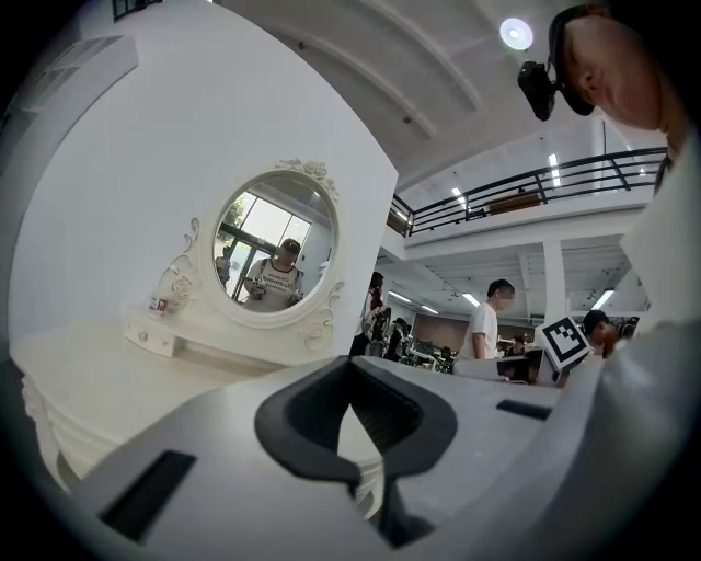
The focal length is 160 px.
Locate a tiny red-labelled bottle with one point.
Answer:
(161,307)

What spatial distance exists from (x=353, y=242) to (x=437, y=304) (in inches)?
234.79

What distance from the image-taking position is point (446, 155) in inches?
128.51

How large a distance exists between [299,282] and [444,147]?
504.4cm

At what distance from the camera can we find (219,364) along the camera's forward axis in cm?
40.6

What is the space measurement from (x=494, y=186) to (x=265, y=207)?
3.715 meters

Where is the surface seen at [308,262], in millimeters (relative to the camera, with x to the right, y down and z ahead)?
(-172, -63, 661)

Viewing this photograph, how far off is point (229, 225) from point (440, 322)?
7.045m

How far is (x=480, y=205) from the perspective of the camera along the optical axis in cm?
250.5

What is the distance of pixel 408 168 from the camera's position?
4.237 metres

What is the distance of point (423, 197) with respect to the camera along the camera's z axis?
16.376 feet

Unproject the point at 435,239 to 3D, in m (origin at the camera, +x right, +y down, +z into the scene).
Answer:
(1.602, -0.723, 2.869)

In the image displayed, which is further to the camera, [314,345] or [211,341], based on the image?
[314,345]

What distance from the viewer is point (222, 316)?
46.5 centimetres

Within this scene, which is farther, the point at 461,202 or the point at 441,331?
the point at 441,331

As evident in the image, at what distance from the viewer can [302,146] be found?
61.4cm

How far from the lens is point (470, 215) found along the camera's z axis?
256.5 cm

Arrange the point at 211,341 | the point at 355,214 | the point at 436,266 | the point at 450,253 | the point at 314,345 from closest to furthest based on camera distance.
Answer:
the point at 211,341, the point at 314,345, the point at 355,214, the point at 450,253, the point at 436,266
